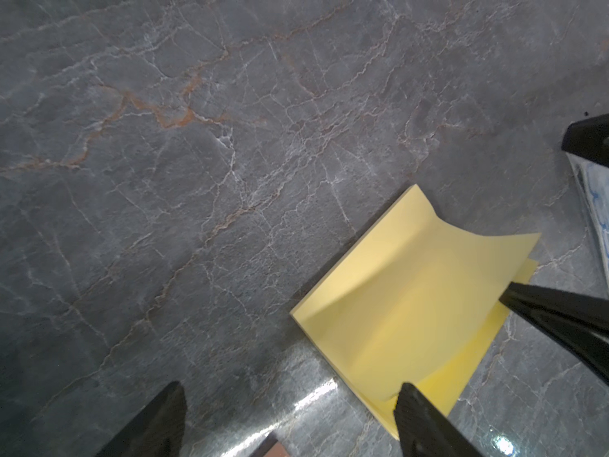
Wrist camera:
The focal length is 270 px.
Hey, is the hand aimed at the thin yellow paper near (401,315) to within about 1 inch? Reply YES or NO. NO
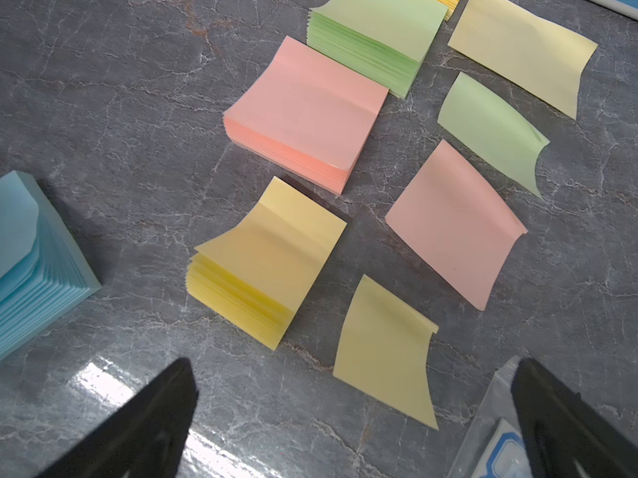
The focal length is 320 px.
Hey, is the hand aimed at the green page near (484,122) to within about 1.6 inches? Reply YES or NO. NO
